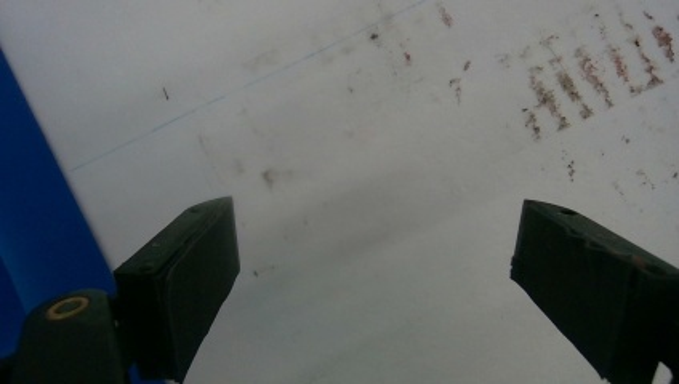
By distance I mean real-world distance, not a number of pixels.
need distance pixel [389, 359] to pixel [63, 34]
about 204 mm
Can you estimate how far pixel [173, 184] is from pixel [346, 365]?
about 112 mm
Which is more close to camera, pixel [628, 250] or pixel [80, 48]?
pixel [628, 250]
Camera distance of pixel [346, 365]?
about 156 mm
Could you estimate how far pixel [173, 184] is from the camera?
about 153 mm
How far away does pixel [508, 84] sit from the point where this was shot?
about 150 mm
